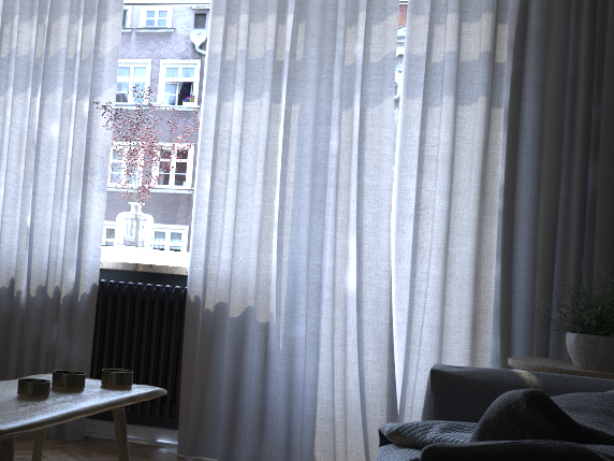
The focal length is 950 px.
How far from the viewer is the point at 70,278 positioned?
433cm

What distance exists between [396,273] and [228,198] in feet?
2.67

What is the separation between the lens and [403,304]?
403 centimetres

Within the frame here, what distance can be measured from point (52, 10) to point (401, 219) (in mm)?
1918

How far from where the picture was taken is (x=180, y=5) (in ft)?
15.6

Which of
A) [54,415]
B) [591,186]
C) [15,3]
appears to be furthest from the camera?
[15,3]

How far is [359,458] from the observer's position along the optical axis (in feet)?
13.2

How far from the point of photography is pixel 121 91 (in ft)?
15.7

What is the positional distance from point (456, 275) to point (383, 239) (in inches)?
13.2

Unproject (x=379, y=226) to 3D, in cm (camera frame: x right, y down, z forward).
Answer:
(30, -2, 404)

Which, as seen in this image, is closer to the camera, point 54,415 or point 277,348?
point 54,415

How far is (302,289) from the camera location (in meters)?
4.12

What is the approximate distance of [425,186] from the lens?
401cm

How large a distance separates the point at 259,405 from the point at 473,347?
930 mm

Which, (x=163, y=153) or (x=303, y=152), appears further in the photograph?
(x=163, y=153)

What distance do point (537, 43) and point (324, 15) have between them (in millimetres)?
893

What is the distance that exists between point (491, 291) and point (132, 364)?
1.61 metres

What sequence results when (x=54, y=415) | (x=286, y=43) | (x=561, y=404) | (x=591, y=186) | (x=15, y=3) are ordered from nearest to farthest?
(x=561, y=404) < (x=54, y=415) < (x=591, y=186) < (x=286, y=43) < (x=15, y=3)

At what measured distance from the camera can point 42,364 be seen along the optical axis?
430cm

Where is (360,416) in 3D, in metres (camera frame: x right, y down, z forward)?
(0.22, 0.78, 4.02)

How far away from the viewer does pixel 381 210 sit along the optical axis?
4.05m

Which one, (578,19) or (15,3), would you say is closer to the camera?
(578,19)

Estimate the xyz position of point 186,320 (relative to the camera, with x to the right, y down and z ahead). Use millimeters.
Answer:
(-541, 404, 4235)
